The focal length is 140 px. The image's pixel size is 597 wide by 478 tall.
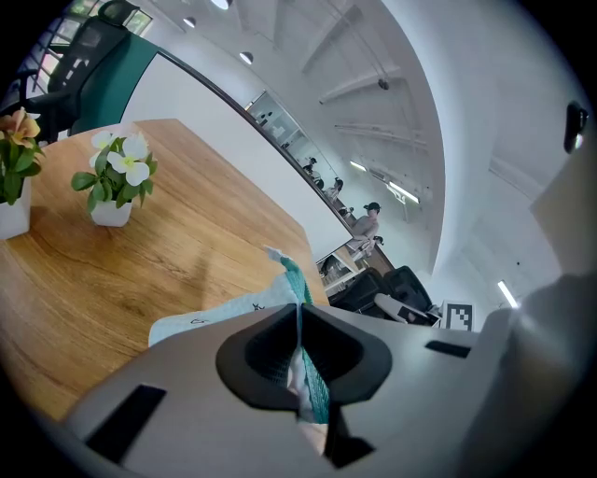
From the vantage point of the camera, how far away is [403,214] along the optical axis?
415.8cm

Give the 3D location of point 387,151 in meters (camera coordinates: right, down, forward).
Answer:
(2.760, -2.534, 3.458)

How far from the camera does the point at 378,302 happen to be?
23.4cm

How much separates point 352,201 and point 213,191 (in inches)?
212.55

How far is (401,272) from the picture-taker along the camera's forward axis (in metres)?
0.69

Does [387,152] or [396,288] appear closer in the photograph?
[396,288]

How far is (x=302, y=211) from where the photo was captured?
36.42 inches

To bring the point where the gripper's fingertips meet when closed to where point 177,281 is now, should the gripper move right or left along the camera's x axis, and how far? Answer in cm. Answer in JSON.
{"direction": "left", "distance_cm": 20.7}

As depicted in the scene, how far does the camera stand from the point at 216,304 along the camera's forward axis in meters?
0.22

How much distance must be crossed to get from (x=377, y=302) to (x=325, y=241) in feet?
3.03

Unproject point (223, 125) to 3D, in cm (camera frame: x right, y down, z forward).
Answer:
(-34.3, -51.8, 52.0)

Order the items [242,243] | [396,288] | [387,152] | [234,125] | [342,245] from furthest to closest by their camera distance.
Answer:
1. [387,152]
2. [342,245]
3. [396,288]
4. [234,125]
5. [242,243]

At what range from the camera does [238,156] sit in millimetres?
632

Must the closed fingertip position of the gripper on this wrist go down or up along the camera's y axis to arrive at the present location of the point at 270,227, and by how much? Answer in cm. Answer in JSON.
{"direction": "up", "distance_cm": 8.8}

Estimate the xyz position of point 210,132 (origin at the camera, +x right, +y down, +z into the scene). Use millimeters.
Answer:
(-412, -495, 523)

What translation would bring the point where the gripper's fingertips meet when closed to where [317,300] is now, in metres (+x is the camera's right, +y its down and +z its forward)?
(0.077, 0.206, 0.418)

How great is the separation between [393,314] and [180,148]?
0.75 meters

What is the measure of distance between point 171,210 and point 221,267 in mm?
171

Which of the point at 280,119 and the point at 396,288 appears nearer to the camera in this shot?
the point at 396,288

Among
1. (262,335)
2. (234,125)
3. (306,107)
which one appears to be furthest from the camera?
(306,107)

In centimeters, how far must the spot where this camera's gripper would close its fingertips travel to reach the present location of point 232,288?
22.7

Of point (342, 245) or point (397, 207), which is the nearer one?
point (342, 245)

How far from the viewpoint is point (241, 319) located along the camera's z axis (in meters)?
0.08

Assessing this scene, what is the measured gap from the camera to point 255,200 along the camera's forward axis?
627 mm

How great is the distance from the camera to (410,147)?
2585 mm

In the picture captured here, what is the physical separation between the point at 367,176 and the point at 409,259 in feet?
11.26

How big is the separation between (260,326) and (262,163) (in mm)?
763
